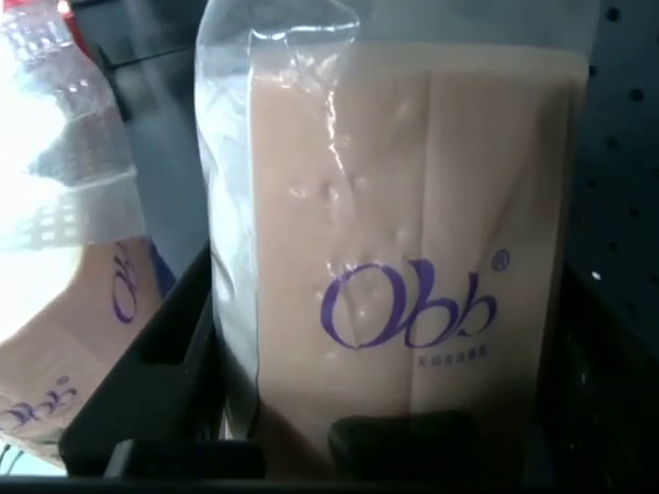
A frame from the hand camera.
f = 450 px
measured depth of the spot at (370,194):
7.1 cm
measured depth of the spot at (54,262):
14.3 cm
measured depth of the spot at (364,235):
7.3 cm
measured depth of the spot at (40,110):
20.1 cm
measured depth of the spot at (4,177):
18.1 cm
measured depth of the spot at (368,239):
7.3 cm
